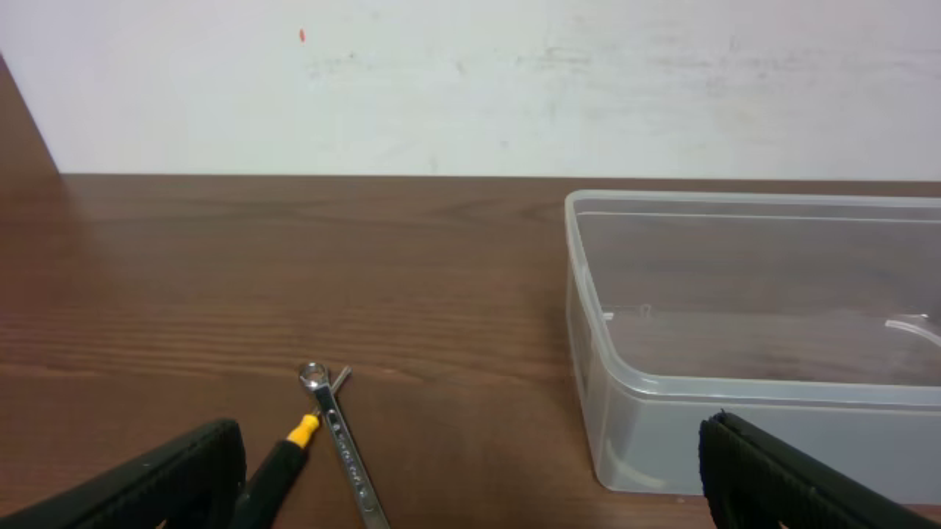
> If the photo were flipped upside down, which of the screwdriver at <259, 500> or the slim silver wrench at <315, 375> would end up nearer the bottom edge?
The slim silver wrench
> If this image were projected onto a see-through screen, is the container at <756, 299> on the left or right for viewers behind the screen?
Left
